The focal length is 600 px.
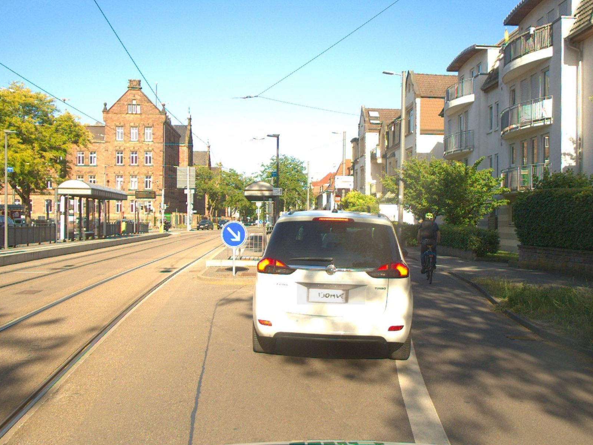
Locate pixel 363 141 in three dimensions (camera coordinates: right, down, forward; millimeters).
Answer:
(7681, -8858, 68803)

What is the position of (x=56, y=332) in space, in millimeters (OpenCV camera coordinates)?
(-3283, 1440, 8264)

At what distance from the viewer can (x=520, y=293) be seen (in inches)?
421

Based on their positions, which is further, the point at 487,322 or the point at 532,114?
the point at 532,114

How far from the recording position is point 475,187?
97.4 ft

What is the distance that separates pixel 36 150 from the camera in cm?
5281

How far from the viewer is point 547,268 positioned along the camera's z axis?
685 inches

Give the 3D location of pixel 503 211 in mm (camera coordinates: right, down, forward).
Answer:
(10770, -528, 30981)

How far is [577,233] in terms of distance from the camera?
15678mm

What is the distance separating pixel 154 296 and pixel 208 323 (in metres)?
3.53

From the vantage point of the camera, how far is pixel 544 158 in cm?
2664

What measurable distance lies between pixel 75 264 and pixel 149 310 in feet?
37.6

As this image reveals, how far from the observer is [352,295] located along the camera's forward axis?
646 centimetres

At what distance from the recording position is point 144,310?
33.2 feet

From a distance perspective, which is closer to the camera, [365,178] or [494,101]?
[494,101]

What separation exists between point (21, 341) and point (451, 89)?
3383 cm

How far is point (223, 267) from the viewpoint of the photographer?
17.4 m

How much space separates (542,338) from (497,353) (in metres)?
1.65

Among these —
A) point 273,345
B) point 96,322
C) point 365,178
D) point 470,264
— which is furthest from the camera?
point 365,178

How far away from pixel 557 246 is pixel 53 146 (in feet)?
163

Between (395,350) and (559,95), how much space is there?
21915mm

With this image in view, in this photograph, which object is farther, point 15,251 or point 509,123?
point 509,123

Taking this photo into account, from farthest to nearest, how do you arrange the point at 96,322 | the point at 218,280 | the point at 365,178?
the point at 365,178 > the point at 218,280 > the point at 96,322
